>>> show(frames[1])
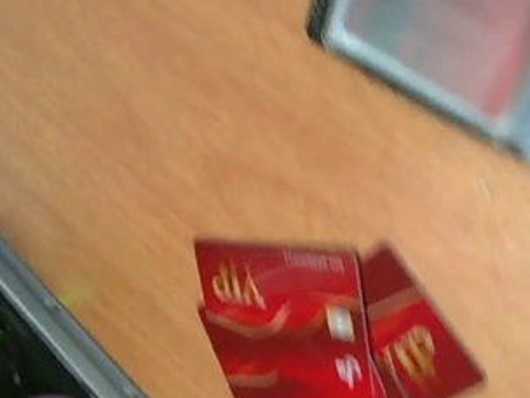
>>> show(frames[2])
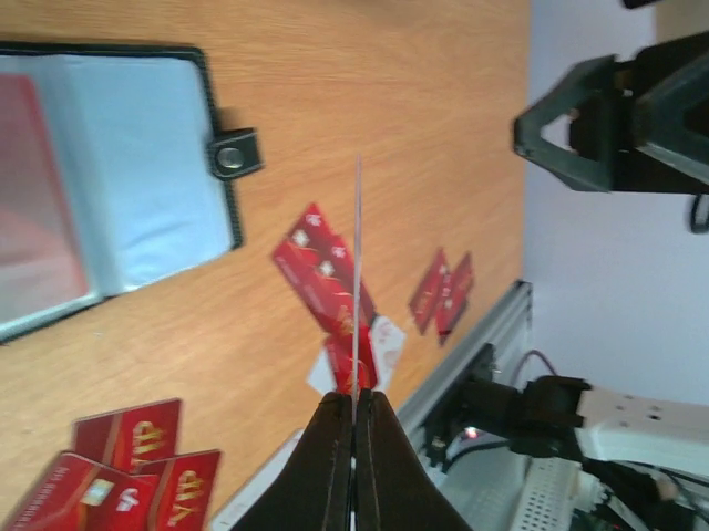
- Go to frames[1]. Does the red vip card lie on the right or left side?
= right
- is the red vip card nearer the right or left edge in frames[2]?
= left
